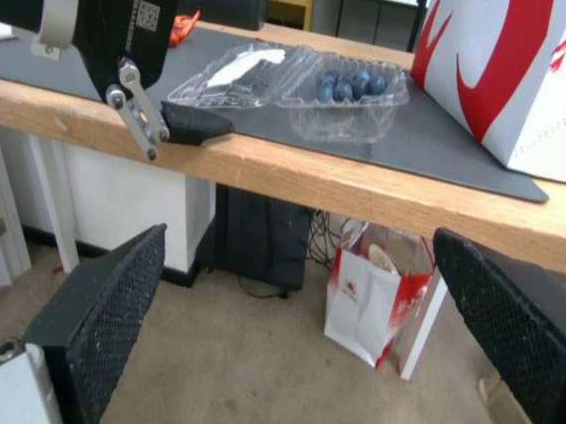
Q1. delta depth the point at x=251, y=380 vs the point at x=142, y=81?
A1. 0.882 m

Q2. Taking depth into account, what's the distance between the point at x=60, y=216 and the point at x=326, y=187?
A2. 1.276 m

Q3. What is the distance between the camera and the point at x=327, y=84?
A3. 0.362 m

Q4. Looking at this photo, would you say the point at x=326, y=187 is nearer to the camera than the point at x=142, y=396?
A4. yep

